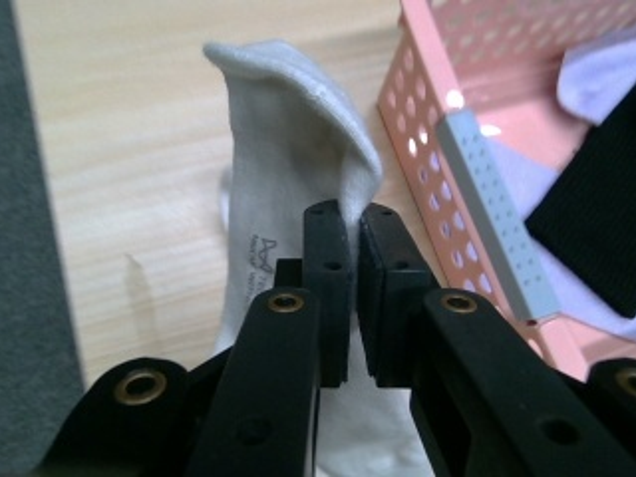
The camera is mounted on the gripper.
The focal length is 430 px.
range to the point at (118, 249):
21.2 centimetres
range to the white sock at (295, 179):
12.6 centimetres
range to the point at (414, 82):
19.7 centimetres
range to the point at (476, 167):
15.2 centimetres
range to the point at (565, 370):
13.9 centimetres
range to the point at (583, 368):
13.9 centimetres
